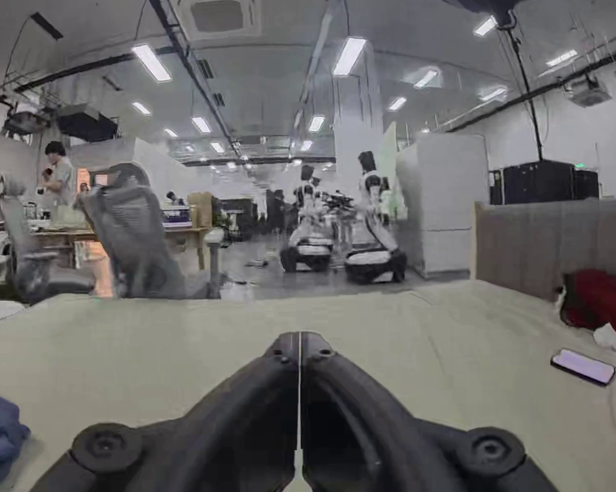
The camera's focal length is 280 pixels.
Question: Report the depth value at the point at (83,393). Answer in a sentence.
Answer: Relative to the camera, the point at (83,393) sits at a depth of 369 mm.

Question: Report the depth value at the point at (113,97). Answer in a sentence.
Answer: Relative to the camera, the point at (113,97) sits at a depth of 5214 mm.

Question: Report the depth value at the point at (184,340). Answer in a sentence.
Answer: Relative to the camera, the point at (184,340) sits at a depth of 684 mm.

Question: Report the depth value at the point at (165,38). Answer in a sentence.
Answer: Relative to the camera, the point at (165,38) sits at a depth of 3443 mm.

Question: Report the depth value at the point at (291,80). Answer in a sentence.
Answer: Relative to the camera, the point at (291,80) sits at a depth of 6198 mm.

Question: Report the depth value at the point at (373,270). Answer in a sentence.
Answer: Relative to the camera, the point at (373,270) sits at a depth of 2959 mm.

